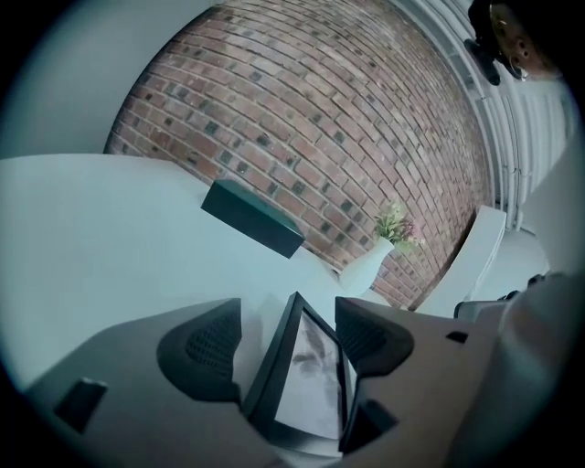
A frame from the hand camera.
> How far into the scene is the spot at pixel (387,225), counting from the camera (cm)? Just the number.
37
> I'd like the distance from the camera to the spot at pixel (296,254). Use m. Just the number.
0.43
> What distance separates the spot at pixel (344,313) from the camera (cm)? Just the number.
7
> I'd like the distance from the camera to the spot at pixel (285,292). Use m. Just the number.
0.23
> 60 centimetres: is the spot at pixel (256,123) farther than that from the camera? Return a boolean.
false
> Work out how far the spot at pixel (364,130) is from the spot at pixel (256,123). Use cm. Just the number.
41
